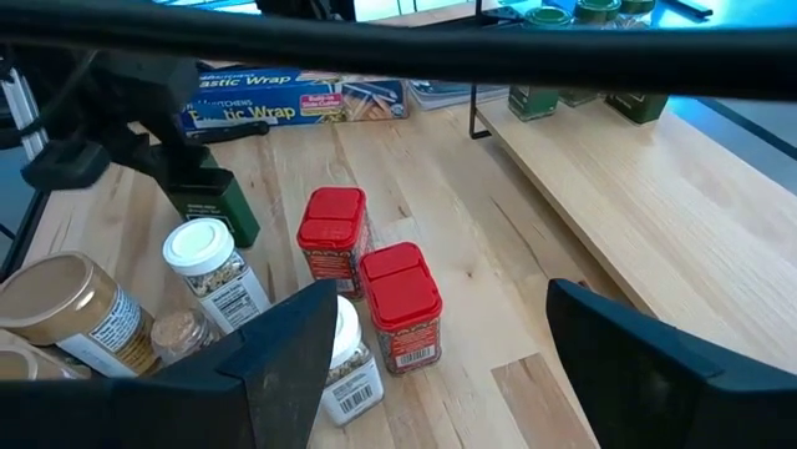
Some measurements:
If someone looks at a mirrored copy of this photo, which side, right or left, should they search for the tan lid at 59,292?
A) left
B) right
B
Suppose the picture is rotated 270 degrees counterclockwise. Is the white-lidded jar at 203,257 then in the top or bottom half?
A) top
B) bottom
A
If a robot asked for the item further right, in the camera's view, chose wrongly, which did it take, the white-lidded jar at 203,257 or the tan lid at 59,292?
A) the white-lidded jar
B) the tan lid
B
